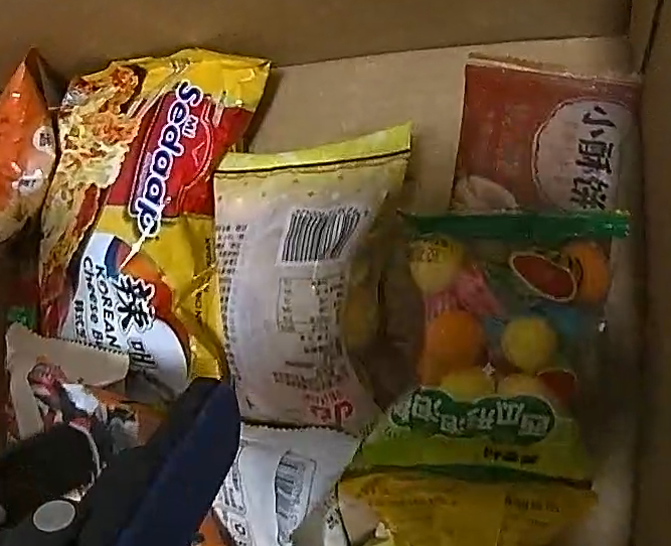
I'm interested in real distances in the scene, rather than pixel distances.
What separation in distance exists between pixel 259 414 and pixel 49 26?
184 mm

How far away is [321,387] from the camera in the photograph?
206 mm

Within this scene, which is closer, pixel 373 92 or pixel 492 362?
pixel 492 362

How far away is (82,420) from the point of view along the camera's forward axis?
206 millimetres

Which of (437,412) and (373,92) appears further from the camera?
(373,92)

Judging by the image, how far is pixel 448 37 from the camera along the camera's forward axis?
23.1cm

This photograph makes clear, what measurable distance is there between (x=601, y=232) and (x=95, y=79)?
0.235 meters

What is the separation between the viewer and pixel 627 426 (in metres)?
0.198

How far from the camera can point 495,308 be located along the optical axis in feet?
0.609

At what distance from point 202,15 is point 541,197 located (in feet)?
0.486

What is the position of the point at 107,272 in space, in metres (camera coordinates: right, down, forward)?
(-0.095, 0.001, 0.245)

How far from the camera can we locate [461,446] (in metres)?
0.189

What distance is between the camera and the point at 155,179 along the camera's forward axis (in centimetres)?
24.5

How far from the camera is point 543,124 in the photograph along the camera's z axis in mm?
208

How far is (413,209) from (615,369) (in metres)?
0.095

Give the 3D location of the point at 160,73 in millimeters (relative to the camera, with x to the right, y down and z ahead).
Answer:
(-81, -86, 260)

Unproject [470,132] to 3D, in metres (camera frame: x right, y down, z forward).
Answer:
(0.048, -0.051, 0.219)

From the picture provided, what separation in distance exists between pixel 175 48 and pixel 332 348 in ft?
0.495

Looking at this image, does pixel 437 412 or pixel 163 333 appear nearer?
pixel 437 412

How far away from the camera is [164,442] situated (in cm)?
9.4

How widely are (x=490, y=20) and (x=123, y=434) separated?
0.643 feet
